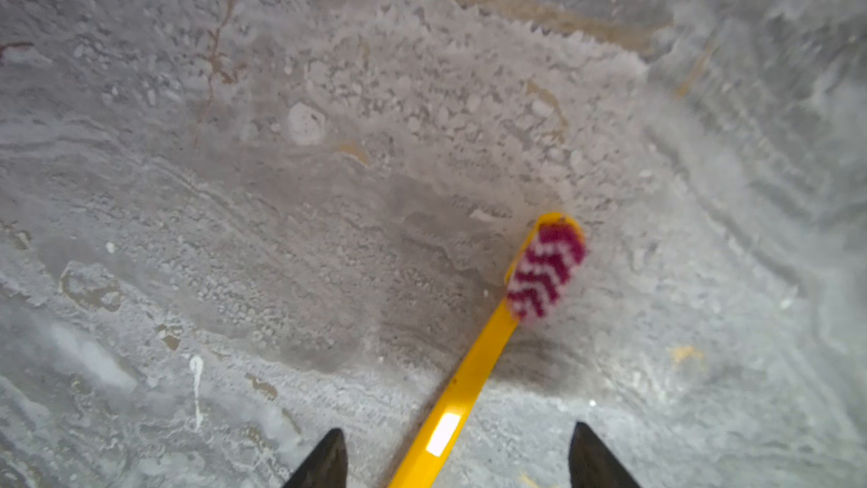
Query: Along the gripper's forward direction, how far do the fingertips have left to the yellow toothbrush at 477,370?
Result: 0.5in
